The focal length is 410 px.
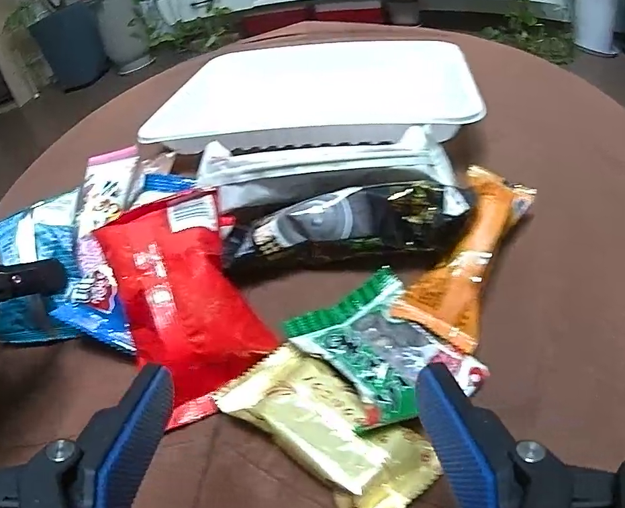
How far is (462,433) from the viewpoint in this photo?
7.7 cm

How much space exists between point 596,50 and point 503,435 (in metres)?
2.405

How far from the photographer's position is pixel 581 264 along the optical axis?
0.681 feet

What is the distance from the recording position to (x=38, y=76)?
7.286 ft

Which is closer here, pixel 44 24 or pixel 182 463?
pixel 182 463

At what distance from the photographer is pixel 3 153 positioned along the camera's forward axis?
5.856ft

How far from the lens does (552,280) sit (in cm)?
20.4

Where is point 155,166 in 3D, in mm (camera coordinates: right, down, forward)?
(-131, -74, 323)

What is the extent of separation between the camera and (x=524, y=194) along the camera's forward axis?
0.224m

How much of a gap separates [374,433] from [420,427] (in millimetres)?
22

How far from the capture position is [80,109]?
186.9cm

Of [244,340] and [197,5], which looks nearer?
[244,340]

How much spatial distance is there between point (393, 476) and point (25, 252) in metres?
0.252

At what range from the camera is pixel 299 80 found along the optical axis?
41.9 centimetres

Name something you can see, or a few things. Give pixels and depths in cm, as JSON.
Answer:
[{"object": "black packet", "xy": [345, 226], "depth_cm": 21.8}, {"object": "orange wrapper", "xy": [479, 266], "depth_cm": 19.5}, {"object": "gold wrapper", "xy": [345, 434], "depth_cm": 15.7}, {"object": "green packet", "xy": [372, 340], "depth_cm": 18.7}]

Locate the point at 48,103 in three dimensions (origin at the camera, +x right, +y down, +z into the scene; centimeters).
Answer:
(-167.7, -97.5, 211.6)

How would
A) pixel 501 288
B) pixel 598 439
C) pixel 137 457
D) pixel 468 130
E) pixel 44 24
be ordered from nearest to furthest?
pixel 137 457 < pixel 598 439 < pixel 501 288 < pixel 468 130 < pixel 44 24

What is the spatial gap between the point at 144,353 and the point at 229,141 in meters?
0.188
